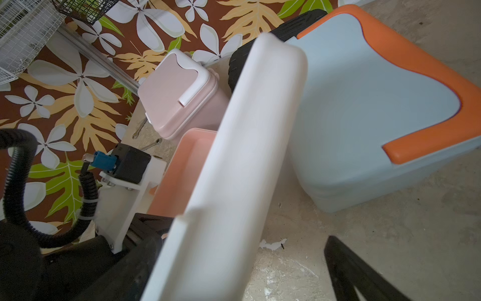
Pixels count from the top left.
To be level with the lid located at 179,77, the gripper must still advance 32 cm.
From the wrist cam's viewpoint, getting the tool on the lid located at 179,77 means going up.
To bring the tool in line with the lid located at 179,77, nudge it left.
